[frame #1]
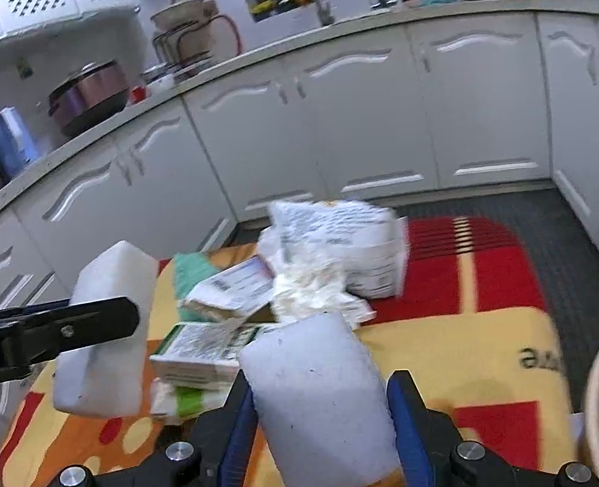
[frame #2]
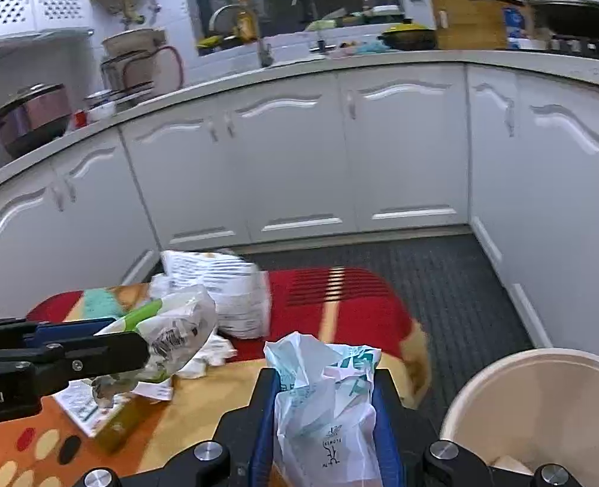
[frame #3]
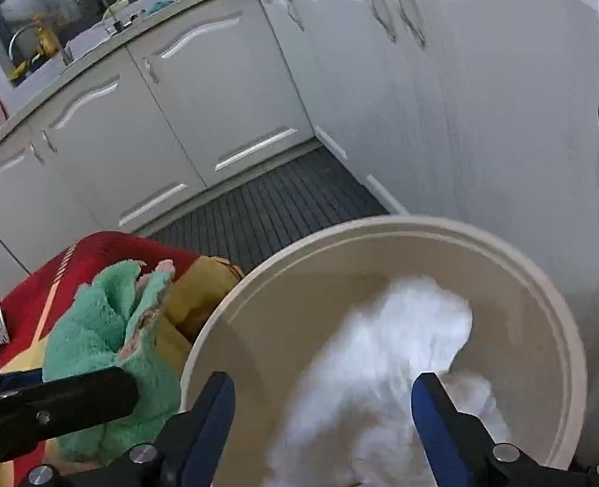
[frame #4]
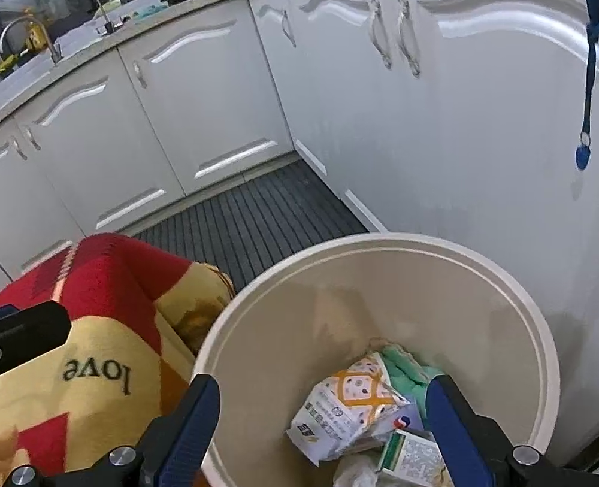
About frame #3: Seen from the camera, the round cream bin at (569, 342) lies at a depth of 16 cm.
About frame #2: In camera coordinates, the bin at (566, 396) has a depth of 33 cm.
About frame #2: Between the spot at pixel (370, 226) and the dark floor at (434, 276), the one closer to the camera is the dark floor at (434, 276).
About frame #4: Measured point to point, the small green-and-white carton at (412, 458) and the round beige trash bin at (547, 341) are 20 cm apart.
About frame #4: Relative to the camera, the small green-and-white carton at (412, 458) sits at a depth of 32 cm.
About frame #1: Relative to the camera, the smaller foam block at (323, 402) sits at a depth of 10 cm.
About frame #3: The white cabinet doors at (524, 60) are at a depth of 24 cm.
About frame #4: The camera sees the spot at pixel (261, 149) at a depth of 141 cm.
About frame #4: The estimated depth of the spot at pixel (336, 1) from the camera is 53 cm.
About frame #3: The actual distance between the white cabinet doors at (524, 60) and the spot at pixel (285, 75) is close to 114 cm.
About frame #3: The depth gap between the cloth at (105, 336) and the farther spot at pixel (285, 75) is 111 cm.
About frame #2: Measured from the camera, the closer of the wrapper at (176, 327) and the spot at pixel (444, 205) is the wrapper at (176, 327).
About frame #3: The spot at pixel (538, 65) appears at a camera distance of 22 cm.
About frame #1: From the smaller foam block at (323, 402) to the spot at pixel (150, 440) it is 24 cm.
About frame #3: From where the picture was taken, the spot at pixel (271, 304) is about 31 cm away.
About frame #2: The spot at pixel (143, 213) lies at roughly 156 cm from the camera.
